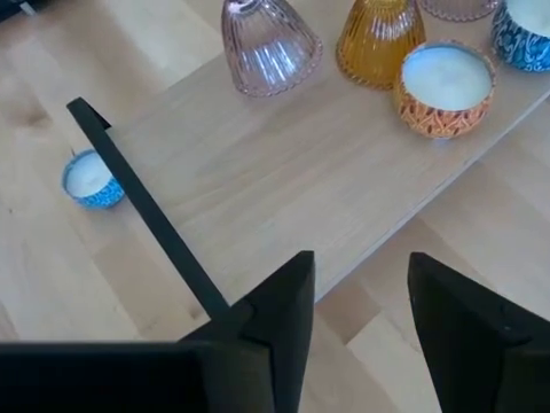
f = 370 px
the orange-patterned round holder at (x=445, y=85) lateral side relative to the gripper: right
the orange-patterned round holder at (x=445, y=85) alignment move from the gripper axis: right: 5.9 centimeters, then up: 4.5 centimeters
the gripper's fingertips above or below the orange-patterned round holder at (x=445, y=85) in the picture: below
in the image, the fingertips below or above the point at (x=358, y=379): above
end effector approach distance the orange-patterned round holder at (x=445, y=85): 14.7 centimeters
